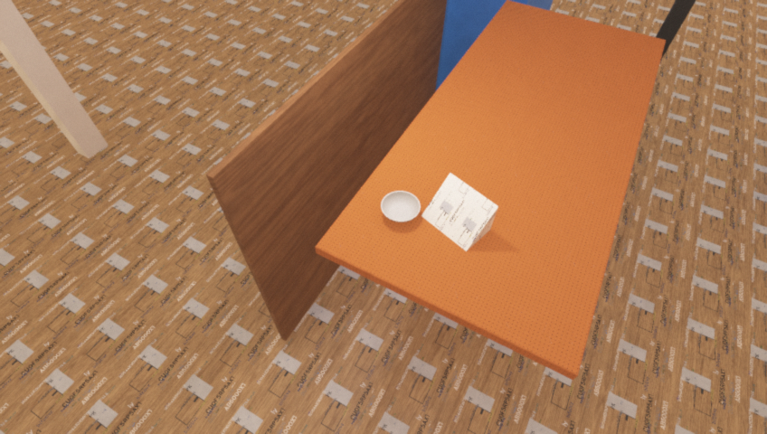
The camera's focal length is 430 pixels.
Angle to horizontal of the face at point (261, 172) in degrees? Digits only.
90

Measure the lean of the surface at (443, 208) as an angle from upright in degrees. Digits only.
45

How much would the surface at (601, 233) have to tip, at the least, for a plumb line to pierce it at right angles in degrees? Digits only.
0

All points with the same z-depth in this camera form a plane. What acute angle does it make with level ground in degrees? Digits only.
38

